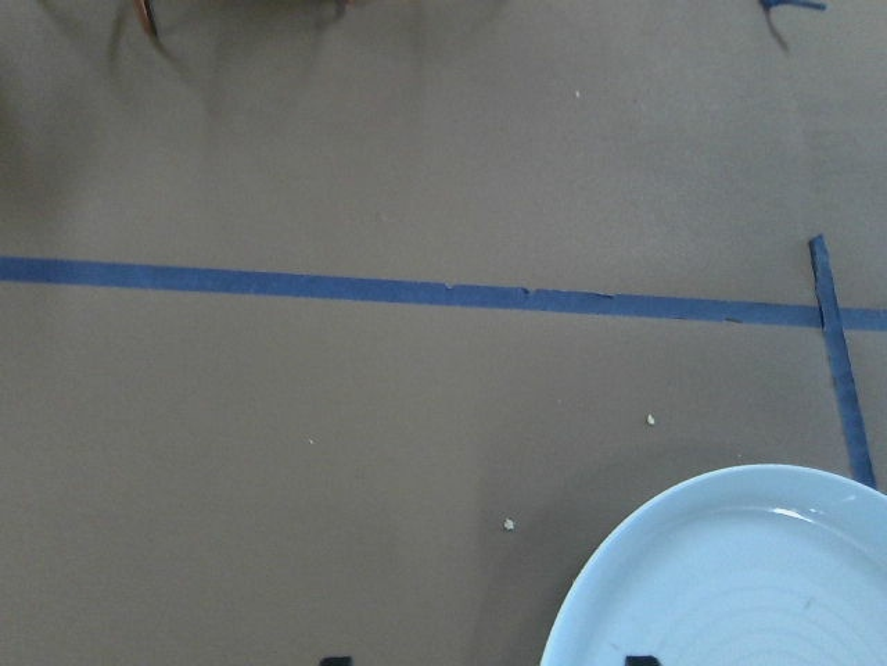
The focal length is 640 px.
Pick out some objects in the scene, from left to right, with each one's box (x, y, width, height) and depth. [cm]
blue tape strip: [0, 257, 819, 70], 23.1 cm
light blue plate: [542, 465, 345, 201], 23.0 cm
blue tape strip: [809, 236, 67, 251], 26.1 cm

